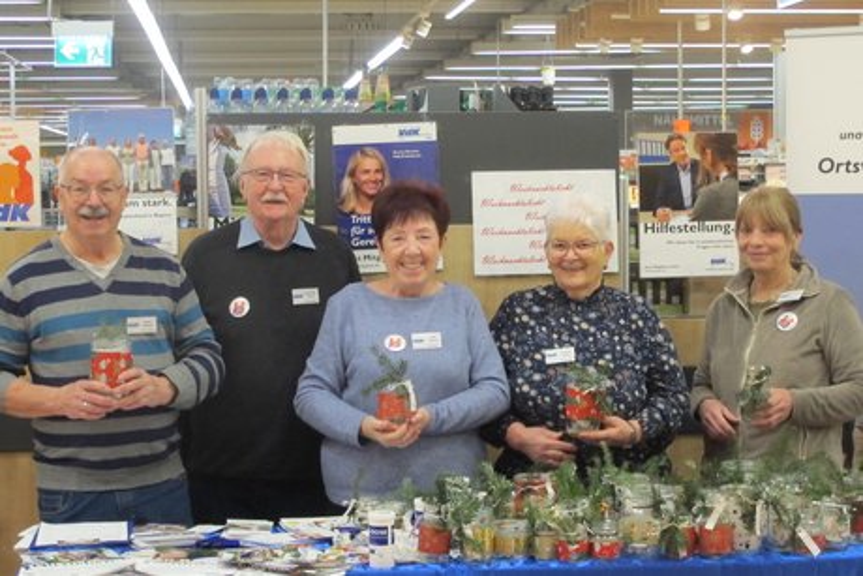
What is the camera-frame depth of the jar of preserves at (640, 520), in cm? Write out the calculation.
Opposite edges: (639, 484), (641, 555)
True size across the line of sight ≈ 17.0 cm
Size in pixels = sqrt((641 - 639)^2 + (555 - 484)^2) = 71 px
Focal length ≈ 1220 px
Distance = focal length * true size / size in pixels = 1220 * 17.0 / 71 = 292.1 cm
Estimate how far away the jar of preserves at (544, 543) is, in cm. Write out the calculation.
Opposite edges: (544, 529), (544, 560)
True size across the line of sight ≈ 7.2 cm
Size in pixels = 560 - 529 = 31 px
Distance = focal length * true size / size in pixels = 1220 * 7.2 / 31 = 283.4 cm
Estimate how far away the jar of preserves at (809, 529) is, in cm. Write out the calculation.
Opposite edges: (811, 502), (813, 556)
True size across the line of sight ≈ 13.2 cm
Size in pixels = sqrt((813 - 811)^2 + (556 - 502)^2) = 54 px
Distance = focal length * true size / size in pixels = 1220 * 13.2 / 54 = 298.2 cm
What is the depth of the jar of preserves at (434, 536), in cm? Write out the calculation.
Opposite edges: (434, 513), (434, 558)
True size across the line of sight ≈ 10.6 cm
Size in pixels = 558 - 513 = 45 px
Distance = focal length * true size / size in pixels = 1220 * 10.6 / 45 = 287.4 cm
